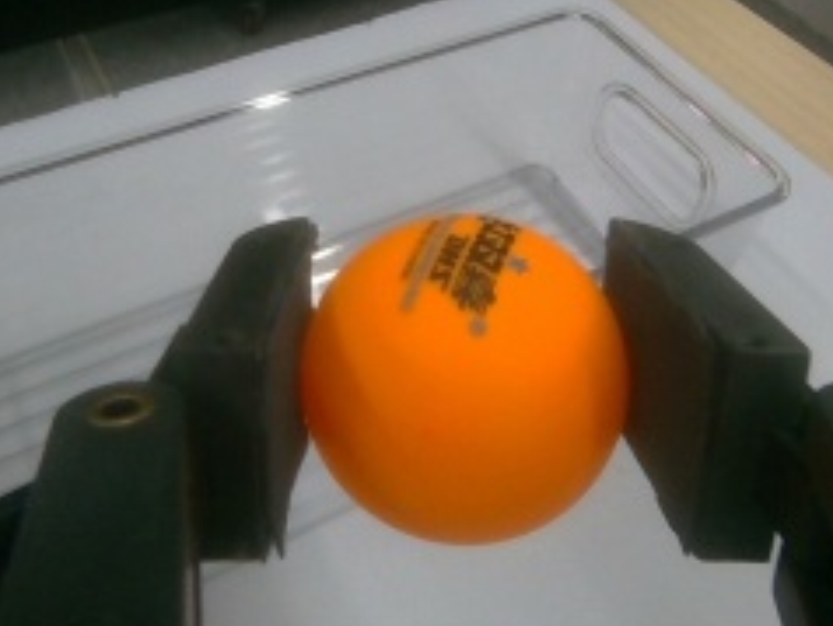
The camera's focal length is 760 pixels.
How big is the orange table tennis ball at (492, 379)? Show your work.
Physical size ≈ 3.4 cm
Edge pixels: (302, 379), (628, 379)
Size in pixels = 628 - 302 = 326 px
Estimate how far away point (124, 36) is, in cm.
144.2
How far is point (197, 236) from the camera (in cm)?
24.8
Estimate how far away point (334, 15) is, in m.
1.514
